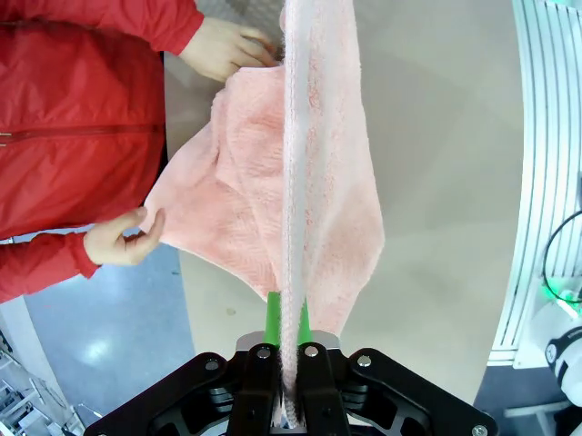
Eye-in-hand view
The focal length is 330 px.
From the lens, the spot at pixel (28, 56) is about 0.270 m away.
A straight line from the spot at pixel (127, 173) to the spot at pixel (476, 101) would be 0.563 m long.
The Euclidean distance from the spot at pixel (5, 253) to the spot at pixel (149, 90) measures 0.365 m.
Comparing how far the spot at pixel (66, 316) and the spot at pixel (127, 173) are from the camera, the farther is the spot at pixel (66, 316).
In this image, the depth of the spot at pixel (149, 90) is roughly 0.500 m.
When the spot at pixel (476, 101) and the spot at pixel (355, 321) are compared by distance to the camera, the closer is the spot at pixel (476, 101).
